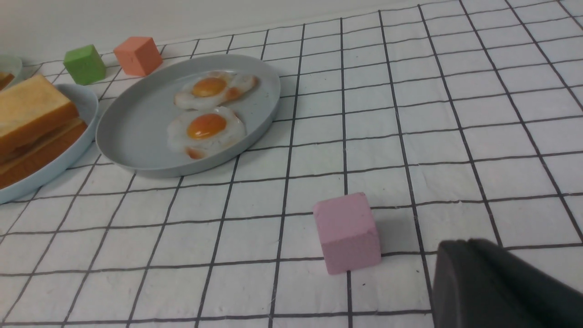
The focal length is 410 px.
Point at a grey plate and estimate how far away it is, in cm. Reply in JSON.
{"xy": [130, 138], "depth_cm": 41.7}
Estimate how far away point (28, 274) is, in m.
0.319
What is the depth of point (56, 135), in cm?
41.7
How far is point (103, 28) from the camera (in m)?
0.585
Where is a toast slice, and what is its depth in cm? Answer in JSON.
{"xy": [45, 149], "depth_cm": 41.2}
